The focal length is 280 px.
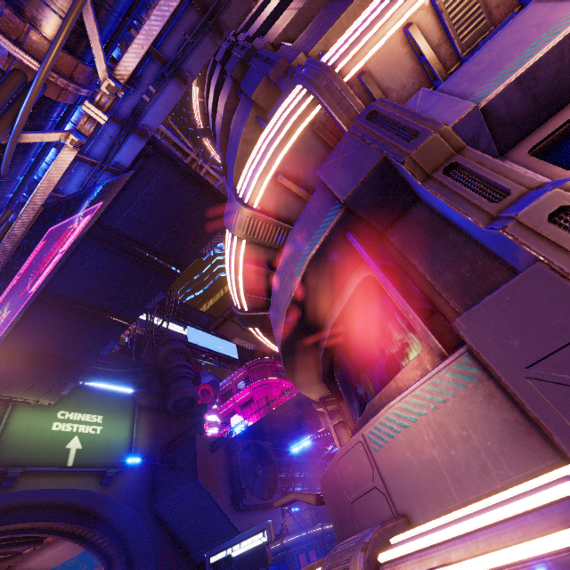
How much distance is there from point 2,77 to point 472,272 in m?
6.72

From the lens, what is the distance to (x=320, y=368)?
4445 mm

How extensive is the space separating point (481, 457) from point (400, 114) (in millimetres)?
2648

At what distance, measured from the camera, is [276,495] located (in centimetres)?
2048

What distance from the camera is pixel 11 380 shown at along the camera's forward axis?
15.0 meters

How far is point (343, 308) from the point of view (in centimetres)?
345

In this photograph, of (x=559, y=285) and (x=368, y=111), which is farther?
(x=368, y=111)

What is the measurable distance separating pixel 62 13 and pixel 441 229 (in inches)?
228

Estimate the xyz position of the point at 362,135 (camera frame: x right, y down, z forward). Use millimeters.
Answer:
(756, -1448, 2766)

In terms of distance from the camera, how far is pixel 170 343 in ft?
92.0

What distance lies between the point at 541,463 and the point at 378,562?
0.98 metres

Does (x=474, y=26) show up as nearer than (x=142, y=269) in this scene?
Yes

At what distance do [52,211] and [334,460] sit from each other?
699 centimetres

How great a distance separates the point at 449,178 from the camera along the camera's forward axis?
210 centimetres

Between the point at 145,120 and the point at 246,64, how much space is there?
3.39 metres

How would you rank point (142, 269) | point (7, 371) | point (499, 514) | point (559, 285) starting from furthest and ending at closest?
1. point (7, 371)
2. point (142, 269)
3. point (559, 285)
4. point (499, 514)

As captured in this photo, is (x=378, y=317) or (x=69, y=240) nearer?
(x=378, y=317)

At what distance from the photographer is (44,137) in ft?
15.1

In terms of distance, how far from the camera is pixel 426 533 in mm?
1432

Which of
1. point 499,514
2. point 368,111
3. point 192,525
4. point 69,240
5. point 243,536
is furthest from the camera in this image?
point 192,525

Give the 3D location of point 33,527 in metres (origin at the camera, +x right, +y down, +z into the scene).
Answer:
(-15.92, 15.35, 18.03)

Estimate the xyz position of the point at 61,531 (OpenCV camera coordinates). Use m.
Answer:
(-14.85, 16.39, 18.97)

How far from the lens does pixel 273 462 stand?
22.4 meters
